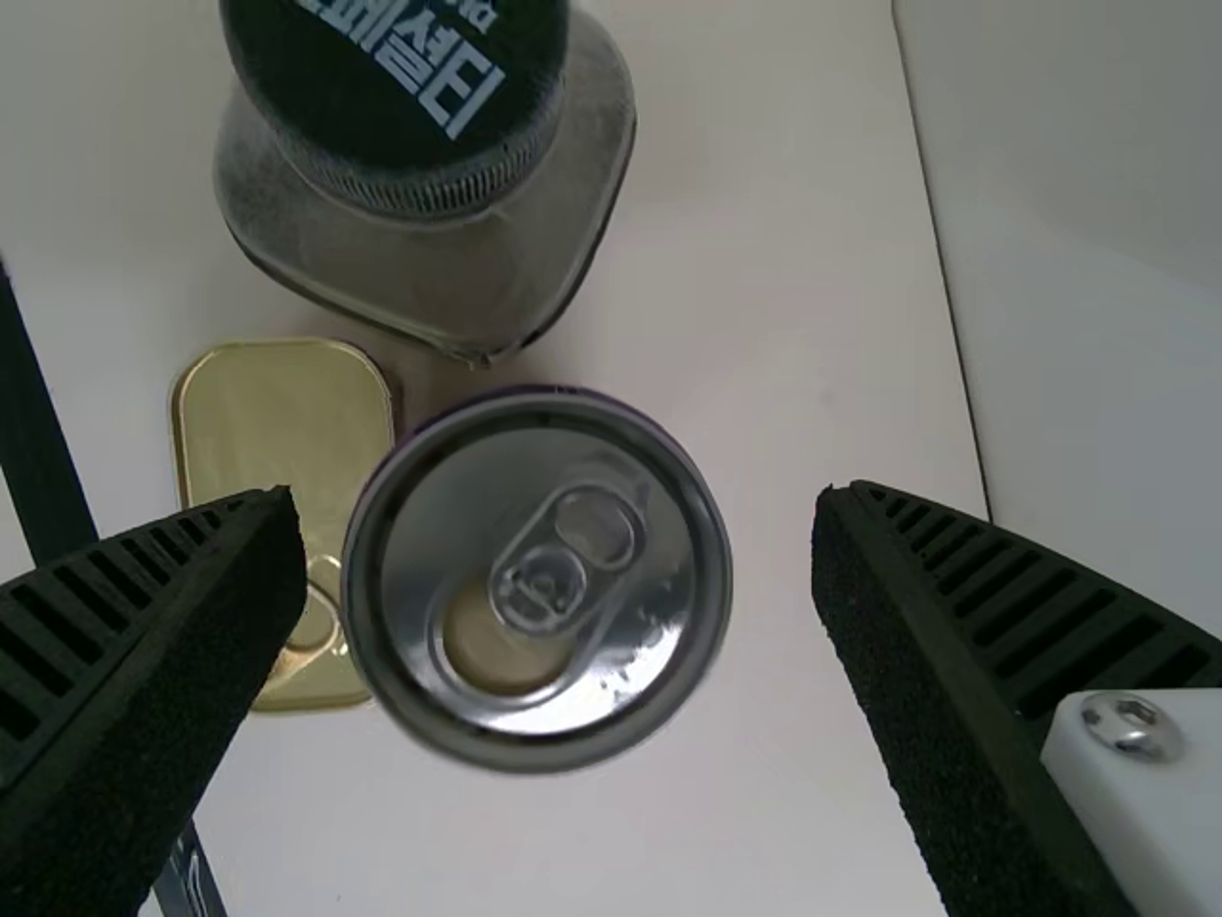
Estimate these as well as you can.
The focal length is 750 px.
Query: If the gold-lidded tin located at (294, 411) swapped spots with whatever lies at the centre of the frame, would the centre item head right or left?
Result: left
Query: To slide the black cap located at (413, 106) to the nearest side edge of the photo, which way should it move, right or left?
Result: left
